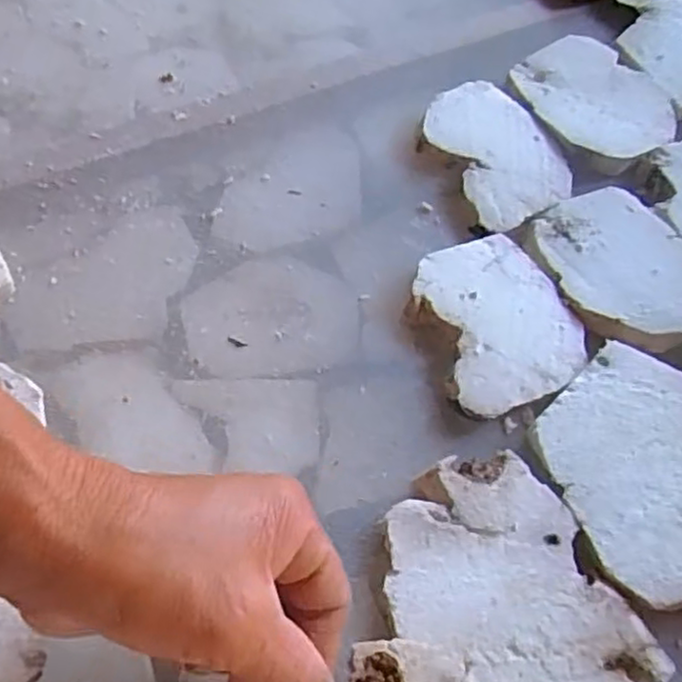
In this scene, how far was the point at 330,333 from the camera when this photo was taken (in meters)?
0.401

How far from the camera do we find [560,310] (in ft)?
1.196

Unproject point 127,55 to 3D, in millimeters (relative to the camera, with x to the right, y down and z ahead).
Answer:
(-160, -213, 517)

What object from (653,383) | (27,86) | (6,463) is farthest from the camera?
(27,86)

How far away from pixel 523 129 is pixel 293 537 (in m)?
0.303

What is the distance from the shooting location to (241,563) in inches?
8.25

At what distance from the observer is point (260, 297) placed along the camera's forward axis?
0.406 meters

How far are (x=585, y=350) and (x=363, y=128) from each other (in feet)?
0.635

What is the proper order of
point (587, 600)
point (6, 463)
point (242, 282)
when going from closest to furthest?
point (6, 463), point (587, 600), point (242, 282)

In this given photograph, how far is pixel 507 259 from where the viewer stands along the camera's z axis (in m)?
0.376

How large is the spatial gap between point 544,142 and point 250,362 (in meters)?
0.221

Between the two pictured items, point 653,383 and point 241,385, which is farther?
point 241,385

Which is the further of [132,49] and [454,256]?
[132,49]

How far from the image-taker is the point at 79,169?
0.387 meters

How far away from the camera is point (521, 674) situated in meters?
0.268

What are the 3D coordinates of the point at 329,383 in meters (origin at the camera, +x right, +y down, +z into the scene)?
(-0.007, 0.023, 0.384)

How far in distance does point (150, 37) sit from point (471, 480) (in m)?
0.423

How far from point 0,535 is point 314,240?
265mm

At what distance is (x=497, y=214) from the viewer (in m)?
0.392

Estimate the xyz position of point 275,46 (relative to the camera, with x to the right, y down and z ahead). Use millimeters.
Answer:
(-50, -224, 525)

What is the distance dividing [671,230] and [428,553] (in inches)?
9.11

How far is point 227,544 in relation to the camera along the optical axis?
0.211 meters

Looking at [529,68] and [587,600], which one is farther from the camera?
[529,68]
